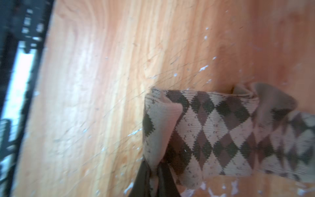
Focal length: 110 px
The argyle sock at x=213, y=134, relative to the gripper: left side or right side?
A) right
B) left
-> A
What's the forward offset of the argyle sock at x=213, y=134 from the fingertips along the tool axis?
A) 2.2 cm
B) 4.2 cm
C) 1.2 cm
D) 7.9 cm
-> A
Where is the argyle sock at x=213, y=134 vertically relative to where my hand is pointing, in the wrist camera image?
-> up by 0.3 cm
